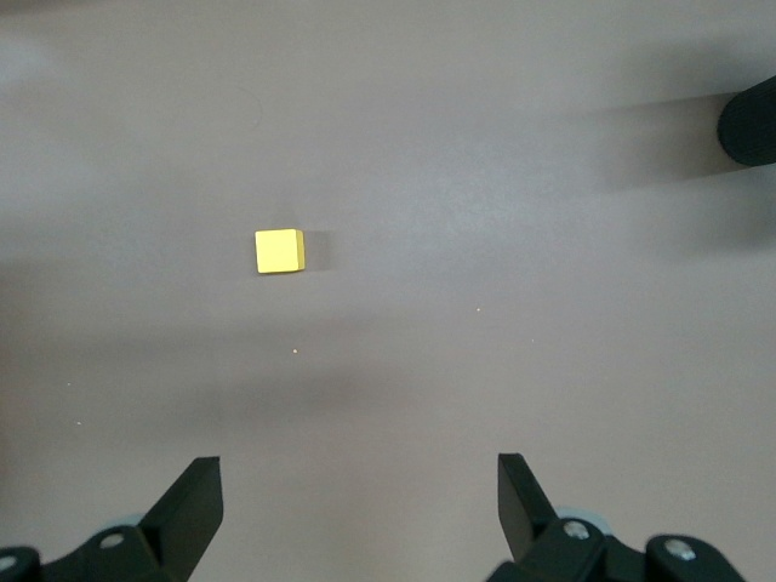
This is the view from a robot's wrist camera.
Vertical end effector aim correction toward the yellow block located at (x=280, y=251) (wrist cam): Up.
the yellow block located at (x=280, y=251) depth along approach from the jaw tips: 40.7 cm.
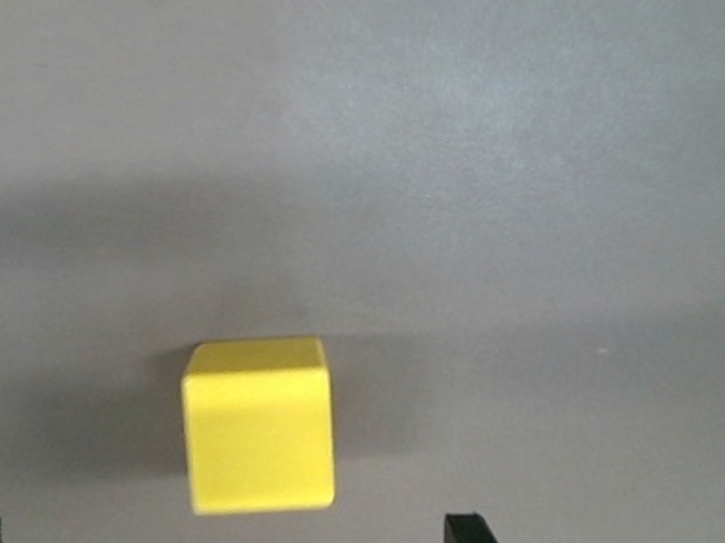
the block depth along approach from the jaw tips: 8.9 cm.
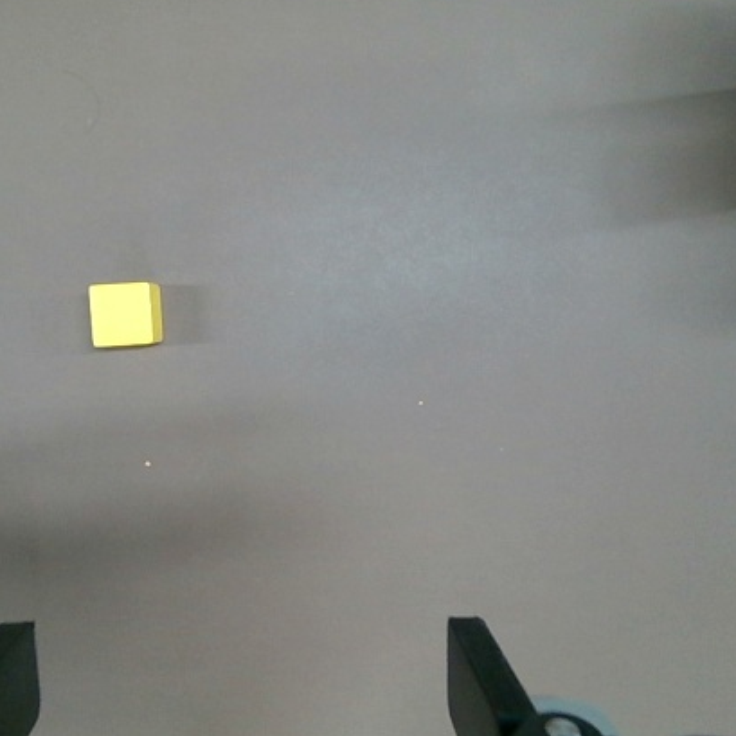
the block depth along approach from the jaw tips: 40.6 cm.
